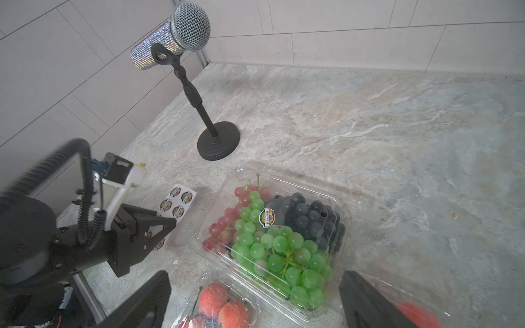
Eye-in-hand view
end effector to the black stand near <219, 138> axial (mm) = 384
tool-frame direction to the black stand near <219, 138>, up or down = down
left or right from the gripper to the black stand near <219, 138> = left
